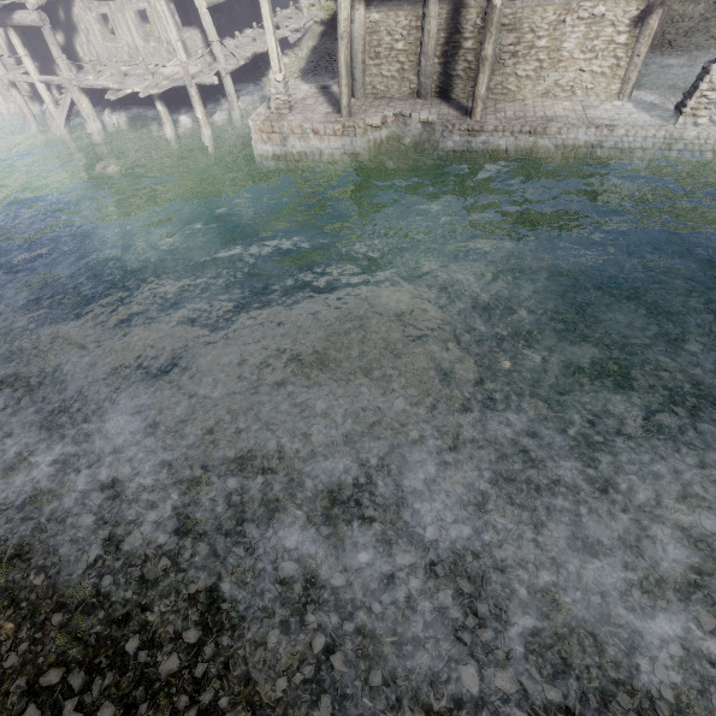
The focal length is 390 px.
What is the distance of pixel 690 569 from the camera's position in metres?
5.30

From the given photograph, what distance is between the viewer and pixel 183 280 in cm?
1096

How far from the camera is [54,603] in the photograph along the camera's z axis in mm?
5111

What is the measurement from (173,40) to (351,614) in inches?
871

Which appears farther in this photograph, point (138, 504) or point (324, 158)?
point (324, 158)

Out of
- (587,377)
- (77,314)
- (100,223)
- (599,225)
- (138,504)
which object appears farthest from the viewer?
(100,223)

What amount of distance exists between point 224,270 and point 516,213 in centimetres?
897

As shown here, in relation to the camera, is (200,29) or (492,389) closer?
(492,389)

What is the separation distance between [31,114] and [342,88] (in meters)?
18.4

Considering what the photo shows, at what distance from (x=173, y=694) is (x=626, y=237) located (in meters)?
13.4

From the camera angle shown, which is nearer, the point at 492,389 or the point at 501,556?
the point at 501,556

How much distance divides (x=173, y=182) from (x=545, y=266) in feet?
46.5

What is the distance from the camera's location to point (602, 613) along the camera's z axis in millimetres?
4946

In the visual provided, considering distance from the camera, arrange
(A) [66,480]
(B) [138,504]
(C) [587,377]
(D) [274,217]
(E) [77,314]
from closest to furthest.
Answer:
(B) [138,504] → (A) [66,480] → (C) [587,377] → (E) [77,314] → (D) [274,217]

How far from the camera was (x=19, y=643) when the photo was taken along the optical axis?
4765 mm

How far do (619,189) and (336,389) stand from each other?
11174mm

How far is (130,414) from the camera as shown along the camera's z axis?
774 centimetres

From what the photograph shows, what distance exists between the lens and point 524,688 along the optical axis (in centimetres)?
436

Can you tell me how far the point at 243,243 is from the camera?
12.0m

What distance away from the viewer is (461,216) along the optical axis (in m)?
12.0

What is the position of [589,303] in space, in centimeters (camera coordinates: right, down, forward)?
(539, -127, 915)

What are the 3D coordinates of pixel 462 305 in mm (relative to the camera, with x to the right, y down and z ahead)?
(2533, -1294, 9431)

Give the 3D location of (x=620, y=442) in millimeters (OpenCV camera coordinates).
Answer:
(4489, 1440, 6746)
